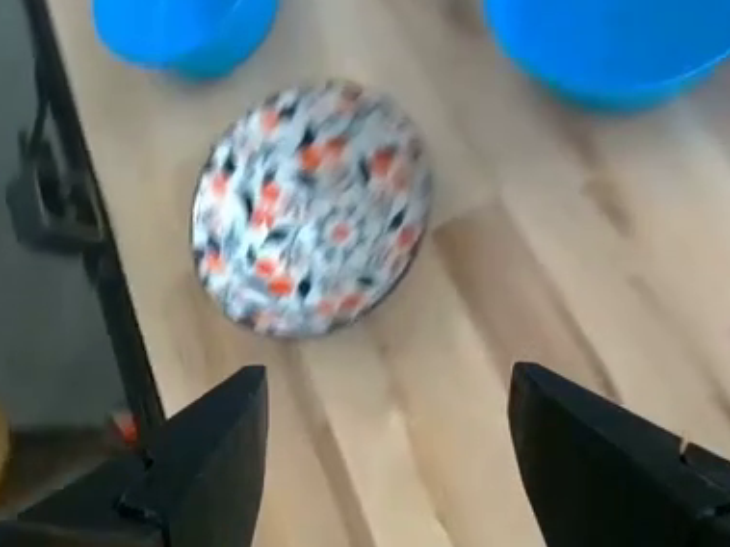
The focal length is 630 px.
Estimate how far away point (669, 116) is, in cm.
28.3
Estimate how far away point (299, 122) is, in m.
0.31
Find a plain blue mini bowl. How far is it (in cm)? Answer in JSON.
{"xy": [619, 10], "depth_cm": 29.9}
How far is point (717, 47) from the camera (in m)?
0.27
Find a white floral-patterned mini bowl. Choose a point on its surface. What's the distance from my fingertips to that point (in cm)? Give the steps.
Where the fingertips would meet: at (398, 391), depth: about 10.9 cm
White floral-patterned mini bowl: at (314, 185), depth: about 31.5 cm
Forward = object depth - fingertip depth = 31.5 - 10.9 = 20.6 cm
Right of the fingertips: about -2.2 cm
Down from the fingertips: about -6.9 cm
Distance = sqrt(forward^2 + right^2 + down^2) = sqrt(20.6^2 + (-2.2)^2 + (-6.9)^2) = 21.8 cm
